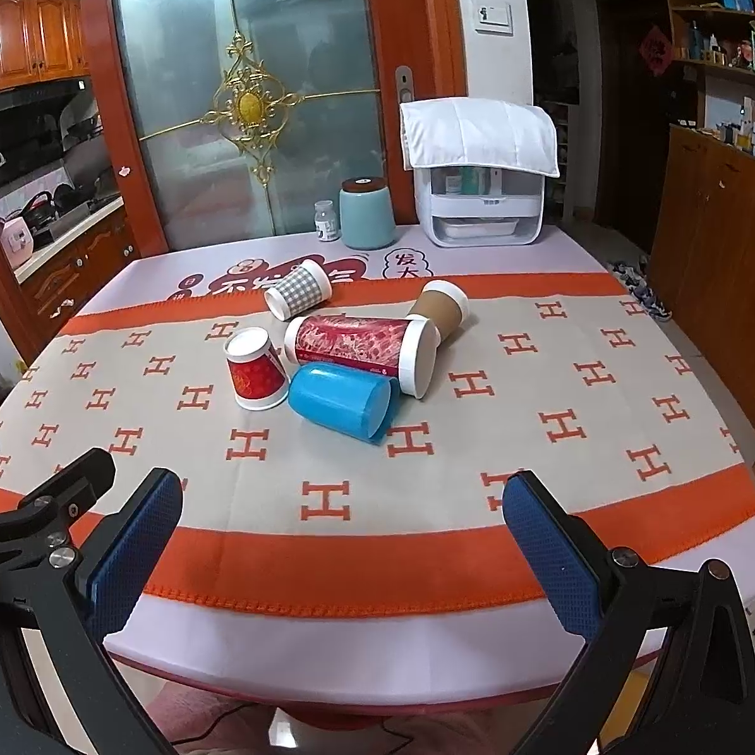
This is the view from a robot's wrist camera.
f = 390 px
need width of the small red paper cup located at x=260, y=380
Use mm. 58
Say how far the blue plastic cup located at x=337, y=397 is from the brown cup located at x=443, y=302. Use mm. 202
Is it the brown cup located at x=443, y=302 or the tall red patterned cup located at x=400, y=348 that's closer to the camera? tall red patterned cup
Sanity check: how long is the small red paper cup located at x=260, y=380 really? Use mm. 98
